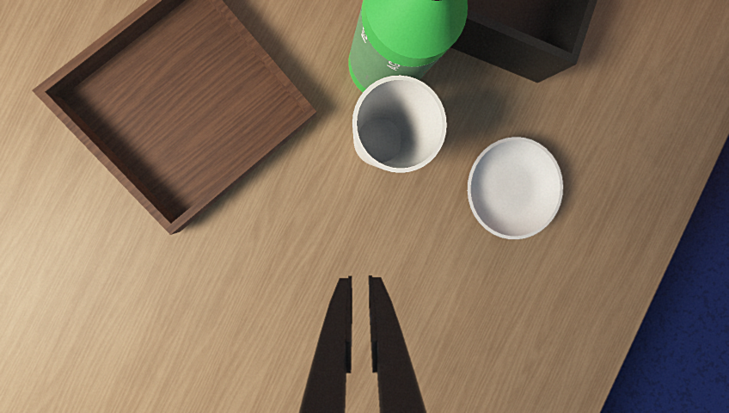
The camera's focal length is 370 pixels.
the bottle at pixel (403, 37) or the tray at pixel (177, 105) nearer camera:
the bottle
camera-to-spot at (247, 125) distance:
318 mm
est. distance the tray at pixel (177, 105) to the bottle at pixel (403, 37):
204 mm
